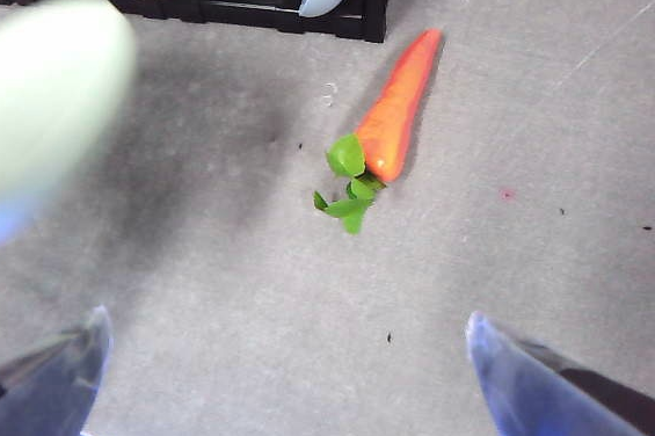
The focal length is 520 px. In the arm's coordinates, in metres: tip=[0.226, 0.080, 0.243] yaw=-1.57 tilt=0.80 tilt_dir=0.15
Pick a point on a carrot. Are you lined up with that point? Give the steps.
Carrot: at (400, 106)
Spot straight below the gripper: (343, 407)
Gap right in the image ≈ 0.050 m
Gap up in the image ≈ 0.205 m
Image right, in the arm's axes = (cos(yaw), sin(yaw)) = (cos(-1.57), sin(-1.57)) = (0.001, -1.000)
Image up, in the arm's axes = (-sin(yaw), cos(yaw)) = (1.000, 0.001)
Move = gap right × image right + gap up × image up = 0.050 × (0.001, -1.000) + 0.205 × (1.000, 0.001) = (0.205, -0.050) m
Goal = tip + move = (0.226, 0.080) + (0.205, -0.050) = (0.431, 0.030) m
Length of the move = √(0.205² + (-0.050)²) = 0.211 m
Lined up (within 0.02 m)? 0.211 ≥ 0.02, so no
